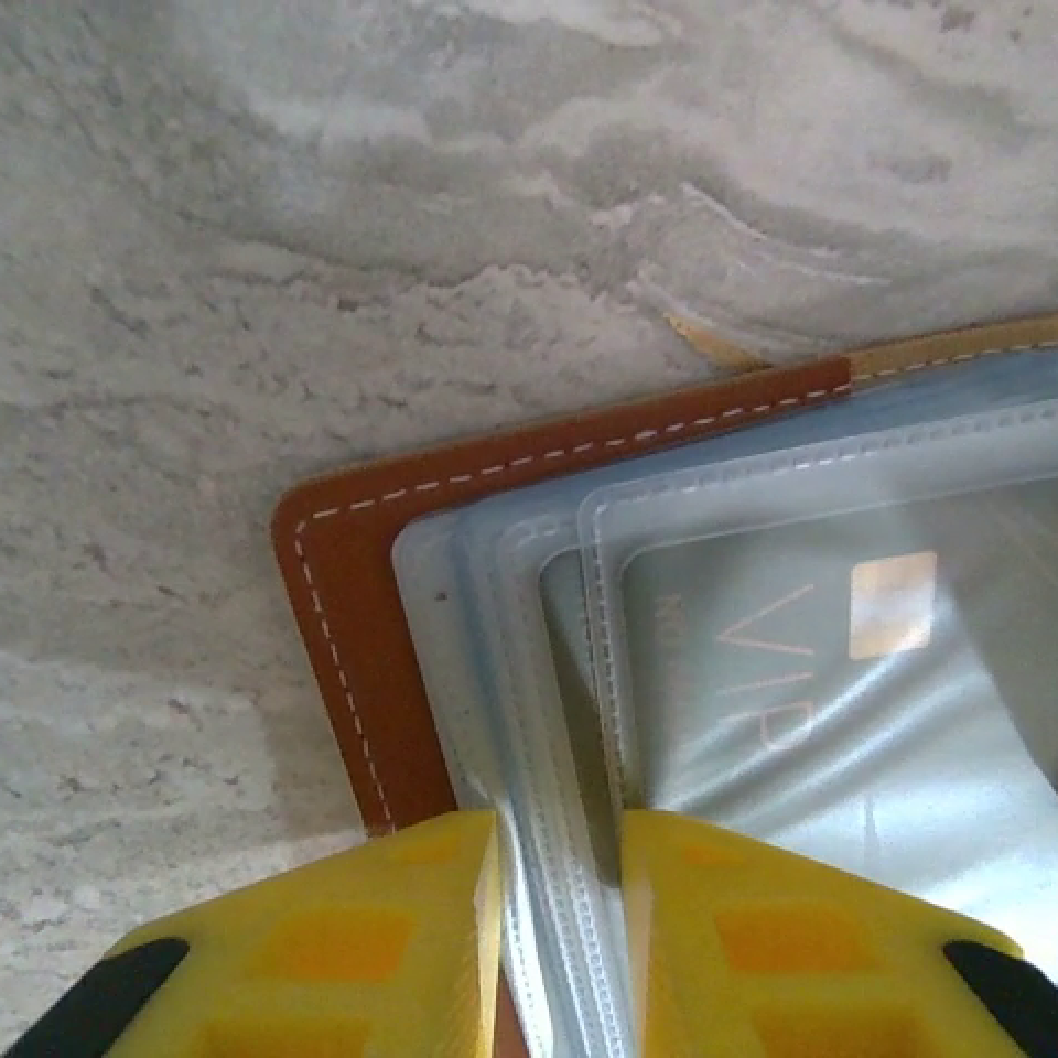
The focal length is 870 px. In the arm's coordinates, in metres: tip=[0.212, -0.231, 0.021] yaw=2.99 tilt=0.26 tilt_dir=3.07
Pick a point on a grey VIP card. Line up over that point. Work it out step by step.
Grey VIP card: pixel (827, 686)
Spot straight below the gripper: (562, 855)
Gap right in the picture ≈ 0.026 m
Gap up in the picture ≈ 0.021 m
Picture right, in the arm's axes = (cos(yaw), sin(yaw)) = (cos(2.99), sin(2.99)) = (-0.989, 0.151)
Picture up, in the arm's axes = (-sin(yaw), cos(yaw)) = (-0.151, -0.989)
Move = gap right × picture right + gap up × picture up = 0.026 × (-0.989, 0.151) + 0.021 × (-0.151, -0.989) = (-0.029, -0.017) m
Goal = tip + move = (0.212, -0.231) + (-0.029, -0.017) = (0.183, -0.248) m
Length of the move = √((-0.029)² + (-0.017)²) = 0.034 m
Already lined up (within 0.02 m)? 0.034 ≥ 0.02, so no
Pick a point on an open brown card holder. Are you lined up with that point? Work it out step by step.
Open brown card holder: pixel (344, 640)
Spot straight below the gripper: (562, 855)
Gap right in the picture ≈ -0.020 m
Gap up in the picture ≈ 0.027 m
Picture right, in the arm's axes = (cos(yaw), sin(yaw)) = (cos(2.99), sin(2.99)) = (-0.989, 0.151)
Picture up, in the arm's axes = (-sin(yaw), cos(yaw)) = (-0.151, -0.989)
Move = gap right × picture right + gap up × picture up = -0.020 × (-0.989, 0.151) + 0.027 × (-0.151, -0.989) = (0.016, -0.030) m
Goal = tip + move = (0.212, -0.231) + (0.016, -0.030) = (0.228, -0.261) m
Length of the move = √(0.016² + (-0.030)²) = 0.034 m
Lined up (within 0.02 m)? 0.034 ≥ 0.02, so no
